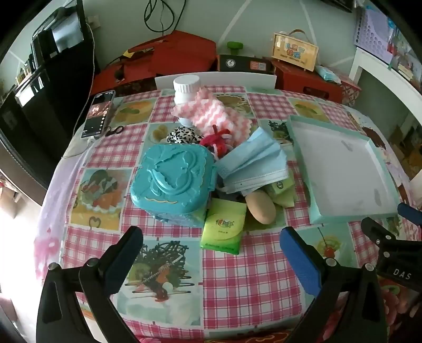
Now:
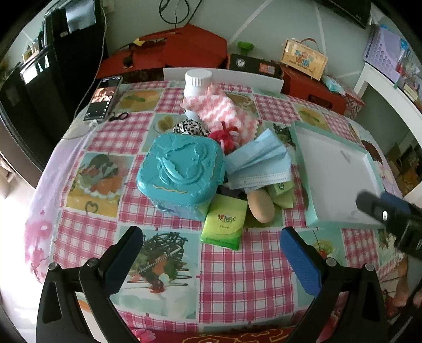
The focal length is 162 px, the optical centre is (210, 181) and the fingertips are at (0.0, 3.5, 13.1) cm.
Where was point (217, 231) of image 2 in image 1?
[216, 236]
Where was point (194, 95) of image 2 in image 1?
[184, 102]
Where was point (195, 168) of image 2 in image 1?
[184, 177]
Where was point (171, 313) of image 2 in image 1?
[176, 321]
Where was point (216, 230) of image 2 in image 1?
[215, 235]
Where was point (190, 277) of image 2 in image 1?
[193, 284]
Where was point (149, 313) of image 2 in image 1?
[155, 321]
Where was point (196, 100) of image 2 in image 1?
[186, 106]
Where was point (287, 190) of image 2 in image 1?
[287, 188]
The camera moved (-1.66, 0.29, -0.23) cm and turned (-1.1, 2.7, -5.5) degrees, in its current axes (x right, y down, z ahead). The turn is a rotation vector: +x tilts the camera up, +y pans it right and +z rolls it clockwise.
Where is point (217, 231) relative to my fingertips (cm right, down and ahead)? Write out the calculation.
Same point in image 1: (216, 236)
Lens distortion: small
Corrected for the turn = (216, 236) rotated by (1.1, -2.7, 5.5) degrees = (203, 233)
Shift in x = 203 - 217 = -14 px
Pixels from centre = 203 - 210 = -7 px
Depth = (focal length · move right - pixels from centre · move ahead) / shift = (162 · (-1.66) - (-7) · (-0.23)) / (-14) = (-268.92 - 1.61) / (-14) = -270.53 / (-14) = 19.3 cm
Right of the camera ≈ 0.9 cm
Down from the camera ≈ 6.2 cm
From the fingertips = (right, down, depth) - fingertips = (0.9, 6.2, 19.3) - (0.0, 3.5, 13.1) = (0.9, 2.7, 6.2) cm
Is that point where the fingertips would close? no
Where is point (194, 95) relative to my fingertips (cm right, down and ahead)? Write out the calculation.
Same point in image 1: (184, 102)
Lens distortion: significant, but it mostly cancels in the depth
Corrected for the turn = (184, 102) rotated by (1.1, -2.7, 5.5) degrees = (184, 95)
Shift in x = 184 - 194 = -10 px
Pixels from centre = 184 - 210 = -26 px
Depth = (focal length · move right - pixels from centre · move ahead) / shift = (162 · (-1.66) - (-26) · (-0.23)) / (-10) = (-268.92 - 5.98) / (-10) = -274.9 / (-10) = 27.5 cm
Right of the camera ≈ -3.0 cm
Down from the camera ≈ -16.2 cm
From the fingertips = (right, down, depth) - fingertips = (-3.0, -16.2, 27.5) - (0.0, 3.5, 13.1) = (-3.0, -19.7, 14.4) cm
Is that point where the fingertips would close? no
